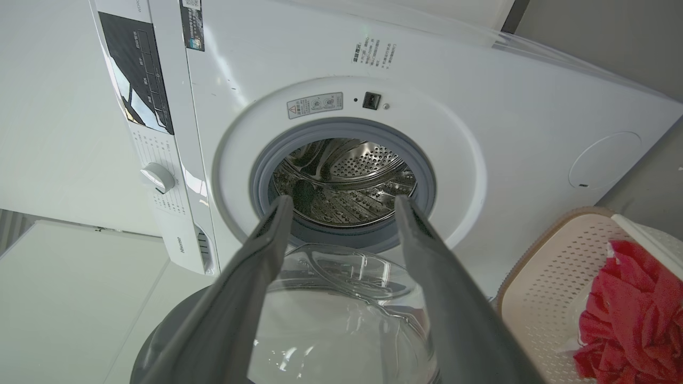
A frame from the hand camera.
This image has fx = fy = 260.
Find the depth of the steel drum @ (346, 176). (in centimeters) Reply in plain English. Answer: From where the picture was taken, the steel drum @ (346, 176) is about 93.5 cm away.
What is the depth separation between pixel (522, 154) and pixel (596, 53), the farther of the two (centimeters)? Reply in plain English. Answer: The distance from the camera to pixel (596, 53) minus the distance to pixel (522, 154) comes out to 13.0 cm.
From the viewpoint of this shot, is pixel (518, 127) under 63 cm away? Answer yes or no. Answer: yes
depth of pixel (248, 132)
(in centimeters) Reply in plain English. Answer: Judging by eye, pixel (248, 132) is 40.6 cm from the camera.
